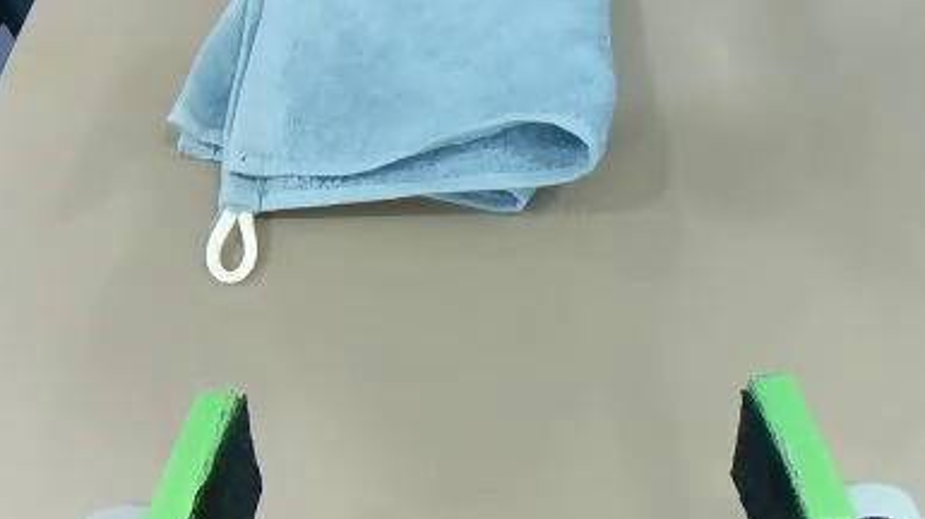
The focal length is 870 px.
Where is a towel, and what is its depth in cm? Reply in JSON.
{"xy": [412, 68], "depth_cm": 41.2}
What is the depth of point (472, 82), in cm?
40.8
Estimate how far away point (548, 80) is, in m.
0.402
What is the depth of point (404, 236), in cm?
36.5
